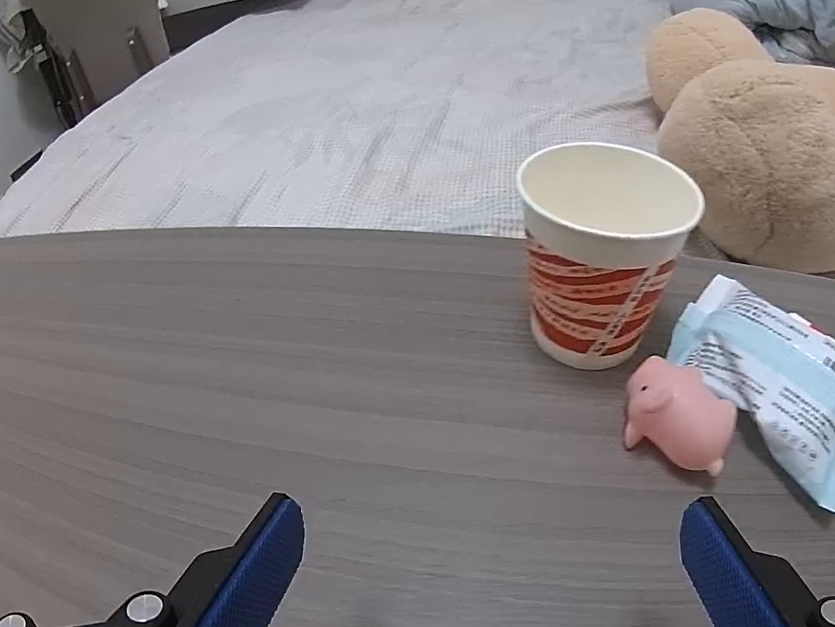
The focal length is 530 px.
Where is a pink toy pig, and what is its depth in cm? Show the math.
Position in the image: (679, 415)
Endpoints: (663, 457), (694, 369)
Apparent size = √((694 − 663)² + (457 − 369)²) = 93 px
Real size ≈ 3.5 cm
Depth = focal length × real size / apparent size = 530 × 3.5 / 93 = 19.9 cm
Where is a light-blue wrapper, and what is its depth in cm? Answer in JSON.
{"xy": [787, 385], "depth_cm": 19.1}
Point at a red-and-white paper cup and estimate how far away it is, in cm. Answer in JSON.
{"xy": [605, 273], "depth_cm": 18.4}
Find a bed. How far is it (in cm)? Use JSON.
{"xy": [364, 109], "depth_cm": 64.3}
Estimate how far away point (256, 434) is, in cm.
20.7
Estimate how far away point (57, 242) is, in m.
0.306
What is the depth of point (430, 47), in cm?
83.8
